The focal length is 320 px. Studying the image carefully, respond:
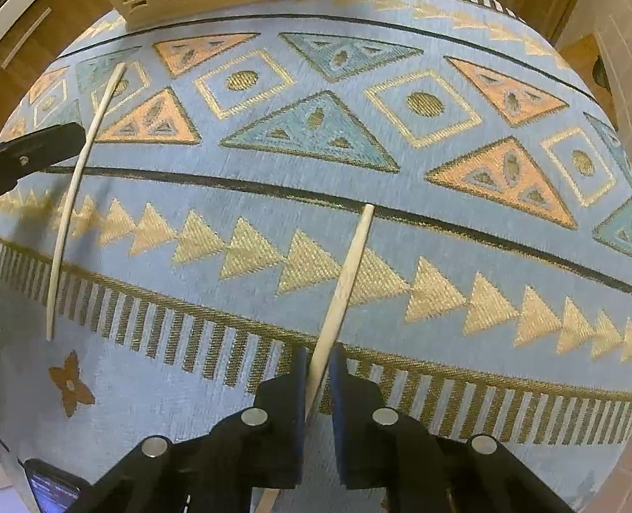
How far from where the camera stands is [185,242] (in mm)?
144

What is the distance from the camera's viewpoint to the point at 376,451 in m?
0.067

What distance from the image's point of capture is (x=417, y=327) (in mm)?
126

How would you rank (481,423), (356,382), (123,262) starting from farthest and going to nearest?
1. (123,262)
2. (481,423)
3. (356,382)

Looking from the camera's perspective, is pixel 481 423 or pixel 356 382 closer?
pixel 356 382

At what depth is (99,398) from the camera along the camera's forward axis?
0.132m

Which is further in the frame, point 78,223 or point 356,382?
point 78,223

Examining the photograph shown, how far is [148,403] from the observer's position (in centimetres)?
13.0

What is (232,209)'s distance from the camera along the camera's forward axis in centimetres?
14.4

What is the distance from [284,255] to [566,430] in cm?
16.9

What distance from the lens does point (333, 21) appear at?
0.544 ft

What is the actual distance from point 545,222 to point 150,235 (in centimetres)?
19.9

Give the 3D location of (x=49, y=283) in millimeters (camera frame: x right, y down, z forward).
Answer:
(-169, 13, 150)

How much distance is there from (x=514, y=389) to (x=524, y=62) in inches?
7.83

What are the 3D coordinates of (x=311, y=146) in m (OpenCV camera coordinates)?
(-0.002, -0.053, 0.147)

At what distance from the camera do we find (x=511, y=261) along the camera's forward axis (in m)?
0.128

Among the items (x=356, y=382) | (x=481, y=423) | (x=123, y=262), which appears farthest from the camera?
(x=123, y=262)

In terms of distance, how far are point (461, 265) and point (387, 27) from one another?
0.505 ft

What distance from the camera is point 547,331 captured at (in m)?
0.119

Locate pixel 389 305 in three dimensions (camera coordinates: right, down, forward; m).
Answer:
(0.030, 0.020, 0.129)

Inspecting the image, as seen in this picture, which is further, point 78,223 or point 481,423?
point 78,223

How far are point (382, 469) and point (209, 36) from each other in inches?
9.79

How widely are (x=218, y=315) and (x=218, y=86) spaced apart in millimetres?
130
